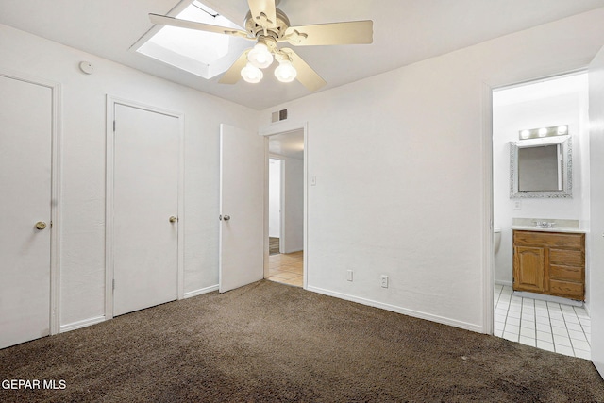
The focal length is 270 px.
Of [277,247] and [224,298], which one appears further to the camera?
[277,247]

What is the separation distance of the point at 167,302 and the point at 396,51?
3.33m

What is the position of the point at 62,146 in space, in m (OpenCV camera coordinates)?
(-1.98, -0.45, 2.24)

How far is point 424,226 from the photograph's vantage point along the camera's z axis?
2523 millimetres

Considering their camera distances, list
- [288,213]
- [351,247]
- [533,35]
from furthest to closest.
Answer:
1. [288,213]
2. [351,247]
3. [533,35]

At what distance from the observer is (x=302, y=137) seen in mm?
4609

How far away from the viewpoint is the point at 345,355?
193 cm

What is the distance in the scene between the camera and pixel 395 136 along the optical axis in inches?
106

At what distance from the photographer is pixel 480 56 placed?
2.23 m

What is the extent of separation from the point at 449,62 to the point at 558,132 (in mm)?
2104

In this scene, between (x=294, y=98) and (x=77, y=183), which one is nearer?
(x=77, y=183)

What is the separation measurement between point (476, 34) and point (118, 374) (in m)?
3.48

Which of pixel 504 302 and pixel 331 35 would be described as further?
pixel 504 302

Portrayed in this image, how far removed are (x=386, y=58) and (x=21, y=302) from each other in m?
3.58

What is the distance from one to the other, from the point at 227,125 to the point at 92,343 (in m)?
2.44

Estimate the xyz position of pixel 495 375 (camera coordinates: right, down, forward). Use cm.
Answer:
(122, 110, 171)

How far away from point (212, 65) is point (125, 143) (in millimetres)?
1156

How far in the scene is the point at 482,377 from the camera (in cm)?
169

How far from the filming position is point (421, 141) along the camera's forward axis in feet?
8.32

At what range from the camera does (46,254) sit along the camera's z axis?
7.09 feet

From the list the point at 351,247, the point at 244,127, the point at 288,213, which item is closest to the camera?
the point at 351,247

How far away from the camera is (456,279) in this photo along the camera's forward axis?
236 cm

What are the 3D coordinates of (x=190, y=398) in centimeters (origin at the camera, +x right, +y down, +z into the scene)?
(-62, 109, 150)
